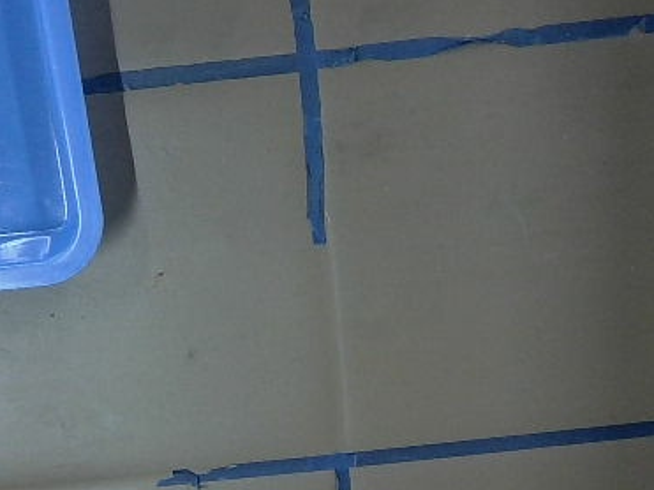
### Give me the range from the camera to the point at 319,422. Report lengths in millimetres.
495 mm

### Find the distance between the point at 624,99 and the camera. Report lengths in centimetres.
45.6 cm

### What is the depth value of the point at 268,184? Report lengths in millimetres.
454 mm

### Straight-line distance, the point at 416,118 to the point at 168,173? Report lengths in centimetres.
14.1 cm

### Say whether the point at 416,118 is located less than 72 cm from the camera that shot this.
yes

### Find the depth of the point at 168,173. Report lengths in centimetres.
44.8 cm

